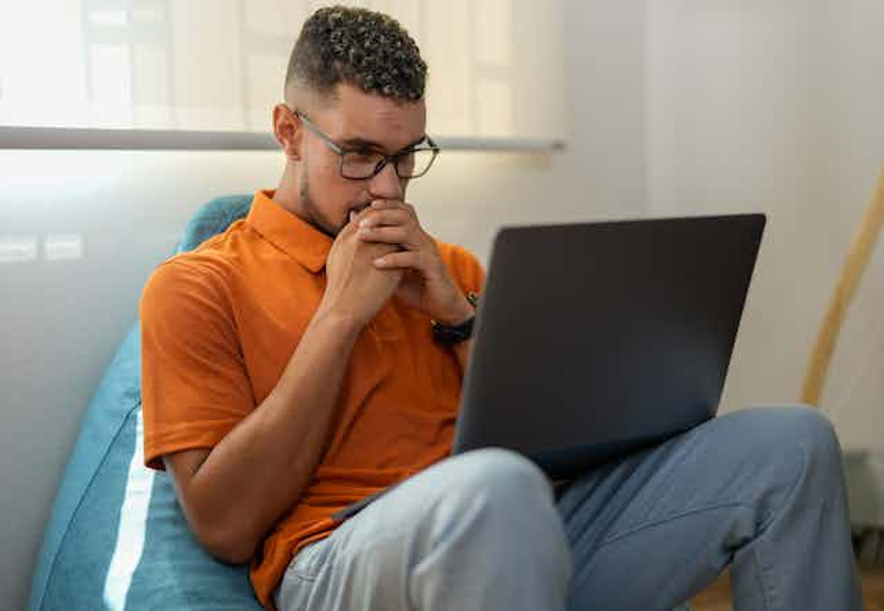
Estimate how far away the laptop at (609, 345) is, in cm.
116.1
